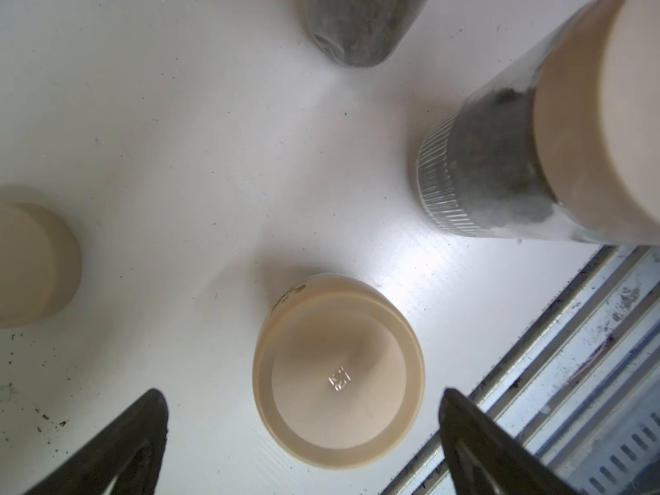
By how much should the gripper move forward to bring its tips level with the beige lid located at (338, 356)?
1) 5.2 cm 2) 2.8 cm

2)

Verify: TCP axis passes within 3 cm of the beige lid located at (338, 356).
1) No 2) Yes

2)

